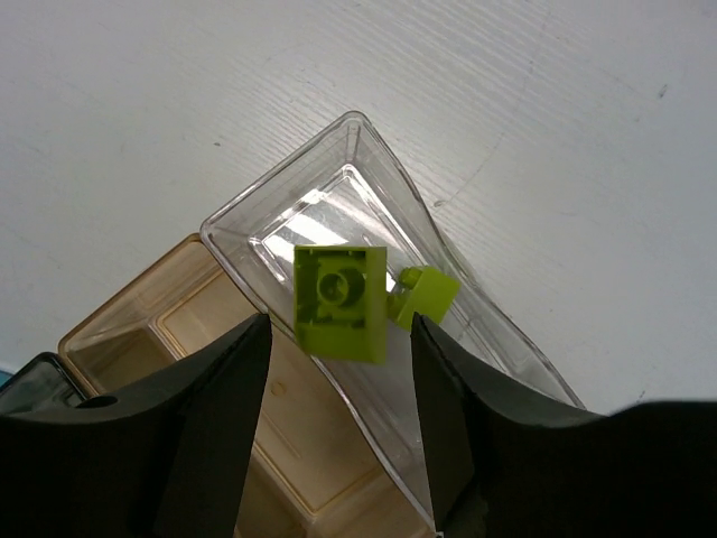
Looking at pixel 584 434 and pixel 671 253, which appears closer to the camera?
pixel 584 434

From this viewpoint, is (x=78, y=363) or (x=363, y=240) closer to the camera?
(x=78, y=363)

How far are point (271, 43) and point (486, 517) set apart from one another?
0.780 feet

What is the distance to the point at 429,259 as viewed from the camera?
23.7 centimetres

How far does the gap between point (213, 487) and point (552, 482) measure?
73 mm

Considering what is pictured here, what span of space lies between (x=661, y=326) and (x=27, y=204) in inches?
14.07

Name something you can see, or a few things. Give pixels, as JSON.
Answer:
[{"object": "clear container", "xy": [493, 325]}]

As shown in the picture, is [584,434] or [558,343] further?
[558,343]

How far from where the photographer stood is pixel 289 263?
0.783 feet

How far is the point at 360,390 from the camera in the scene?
0.24m

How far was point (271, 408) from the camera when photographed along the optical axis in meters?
0.25

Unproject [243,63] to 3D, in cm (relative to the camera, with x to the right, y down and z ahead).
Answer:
(-6.1, -11.3, 23.2)

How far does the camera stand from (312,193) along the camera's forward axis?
0.24 metres

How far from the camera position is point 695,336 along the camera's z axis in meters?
0.24

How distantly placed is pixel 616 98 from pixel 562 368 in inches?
5.80

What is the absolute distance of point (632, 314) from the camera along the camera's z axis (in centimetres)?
23.8

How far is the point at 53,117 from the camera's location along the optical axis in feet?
0.78

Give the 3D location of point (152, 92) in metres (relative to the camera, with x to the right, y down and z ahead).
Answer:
(-0.111, -0.099, 0.235)
